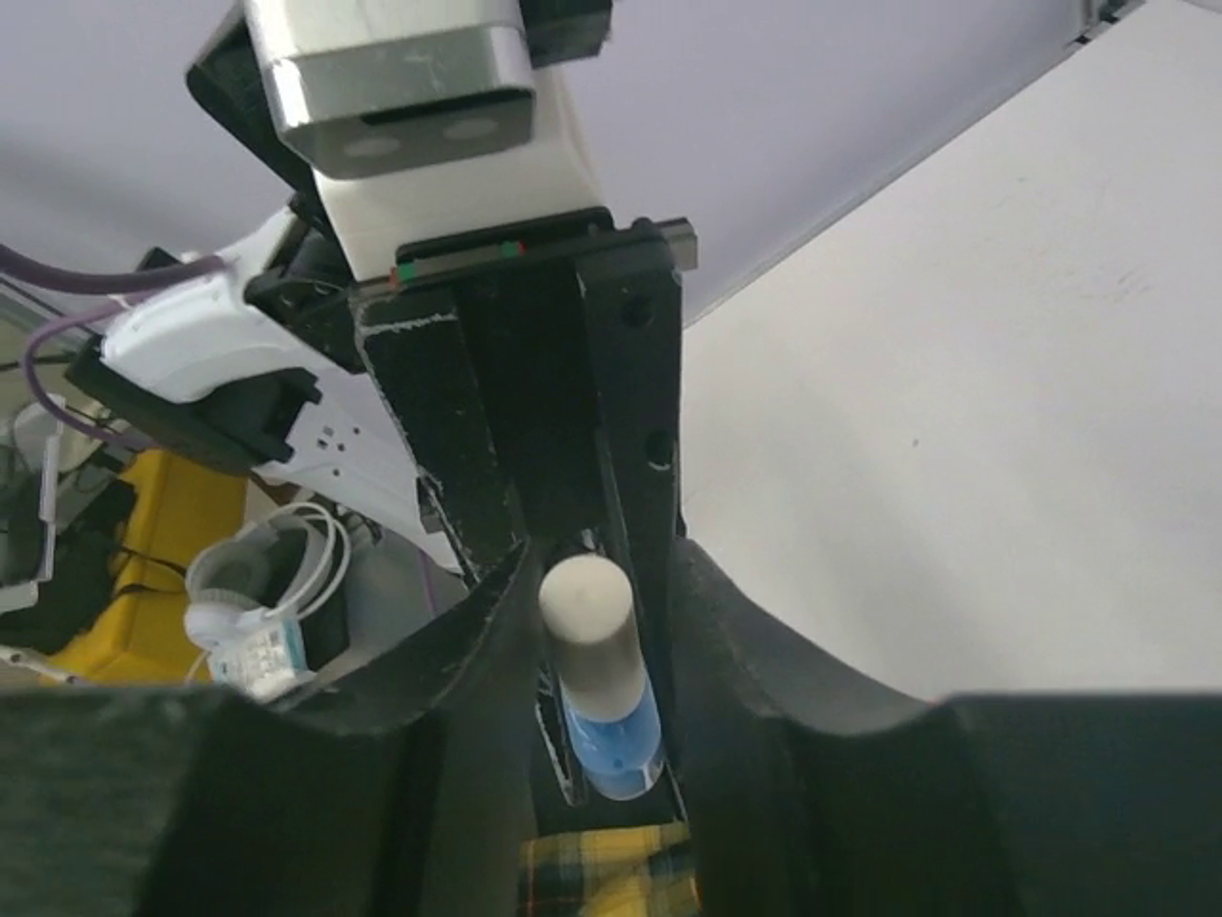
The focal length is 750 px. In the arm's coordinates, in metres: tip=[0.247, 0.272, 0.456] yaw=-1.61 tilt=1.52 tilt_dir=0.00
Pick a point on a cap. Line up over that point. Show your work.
Cap: at (585, 608)
Going straight down, the gripper lands at: (995, 853)
Offset right in the picture ≈ 0.008 m (measured parallel to the ground, though from here the point appears left of the landing spot)
Offset up in the picture ≈ -0.022 m (measured parallel to the ground, though from here the point appears above the landing spot)
Picture right, in the arm's axes = (cos(yaw), sin(yaw)) = (cos(-1.61), sin(-1.61)) = (-0.039, -0.999)
Picture up, in the arm's axes = (-sin(yaw), cos(yaw)) = (0.999, -0.039)
Move = offset right × picture right + offset up × picture up = 0.008 × (-0.039, -0.999) + (-0.022) × (0.999, -0.039) = (-0.022, -0.007) m
New position = tip + move = (0.247, 0.272) + (-0.022, -0.007) = (0.225, 0.265) m
Length of the move = √((-0.022)² + (-0.007)²) = 0.023 m
Lined up already (within 0.02 m)? 0.023 ≥ 0.02, so no
